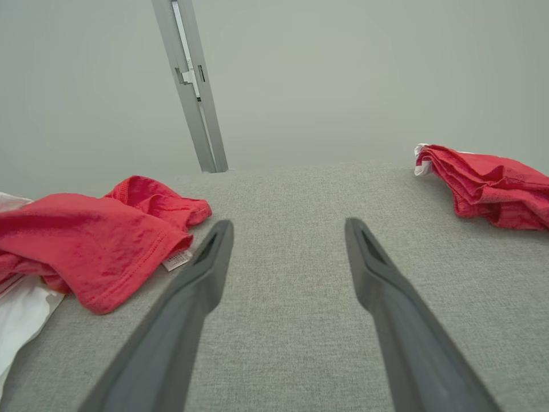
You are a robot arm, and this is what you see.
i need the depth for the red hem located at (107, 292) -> 22.8 cm
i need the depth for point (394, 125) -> 68.6 cm
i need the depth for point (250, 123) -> 70.0 cm
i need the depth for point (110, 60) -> 63.6 cm
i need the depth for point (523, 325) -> 18.5 cm
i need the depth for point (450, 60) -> 60.5 cm
